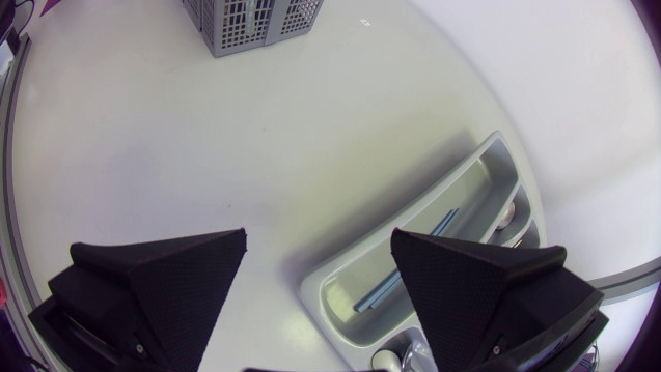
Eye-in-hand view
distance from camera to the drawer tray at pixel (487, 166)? around 12.9 inches
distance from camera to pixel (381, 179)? around 9.9 inches
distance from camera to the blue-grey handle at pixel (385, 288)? around 8.3 inches
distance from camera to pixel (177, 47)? around 8.1 inches
